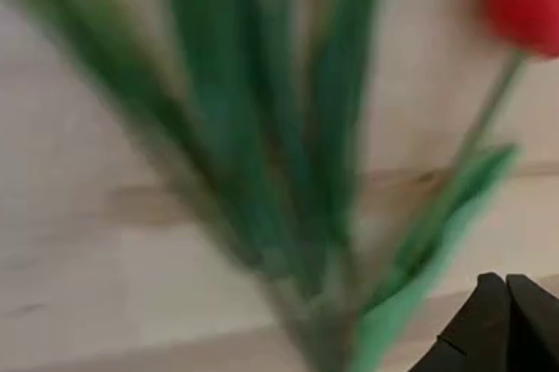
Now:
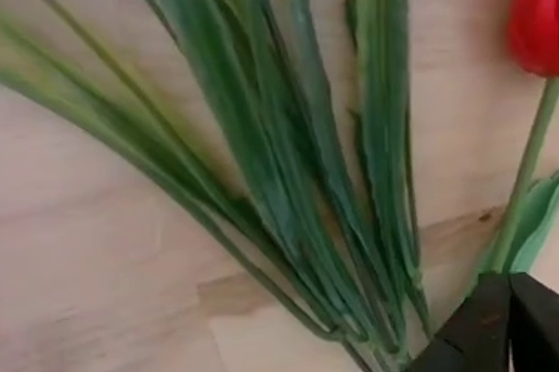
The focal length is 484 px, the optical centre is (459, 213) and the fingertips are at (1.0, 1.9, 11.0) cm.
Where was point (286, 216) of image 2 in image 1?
[222, 128]
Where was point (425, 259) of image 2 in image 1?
[360, 206]
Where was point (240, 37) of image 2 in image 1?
out of view
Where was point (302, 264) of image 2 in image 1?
[231, 184]
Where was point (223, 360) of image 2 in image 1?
[128, 274]
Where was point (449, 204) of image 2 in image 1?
[392, 157]
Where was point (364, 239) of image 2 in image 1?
[301, 171]
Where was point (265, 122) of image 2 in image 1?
[216, 21]
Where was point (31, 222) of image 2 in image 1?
out of view
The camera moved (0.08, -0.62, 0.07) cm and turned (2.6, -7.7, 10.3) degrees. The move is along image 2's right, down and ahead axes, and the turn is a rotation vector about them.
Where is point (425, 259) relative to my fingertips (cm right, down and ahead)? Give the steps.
Match in image 1: (360, 206)
Lens distortion: small
Without the rotation = (360, 206) rotated by (-2.6, 7.7, -10.3) degrees = (428, 240)
Parallax in y = 240 - 259 = -19 px
Pixels from centre = 240 - 213 = 27 px
Depth = (focal length * move down - pixels from centre * move ahead) / parallax = (484 * (-0.62) - 27 * 0.07) / (-19) = (-300.08 - 1.89) / (-19) = -301.97 / (-19) = 15.9 cm
Right of the camera = (x - centre x) * depth / focal length = (425 - 459) * 15.9 / 484 = -1.1 cm
Down from the camera = (y - centre y) * depth / focal length = (259 - 213) * 15.9 / 484 = 1.5 cm
From the fingertips = (right, down, depth) - fingertips = (-1.1, 1.5, 15.9) - (1.0, 1.9, 11.0) = (-2.1, -0.4, 4.9) cm
Would the fingertips close on that exact spot? no
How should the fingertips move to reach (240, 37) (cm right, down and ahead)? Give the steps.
Match in image 1: out of view, so can't triangulate
Depth ≈ 12.3 cm
Right of the camera = (x - centre x) * depth / focal length = (240 - 459) * 12.3 / 484 = -5.6 cm
Down from the camera = (y - centre y) * depth / focal length = (37 - 213) * 12.3 / 484 = -4.5 cm
From the fingertips = (right, down, depth) - fingertips = (-5.6, -4.5, 12.3) - (1.0, 1.9, 11.0) = (-6.6, -6.4, 1.3) cm
Would the fingertips close on that exact spot? no
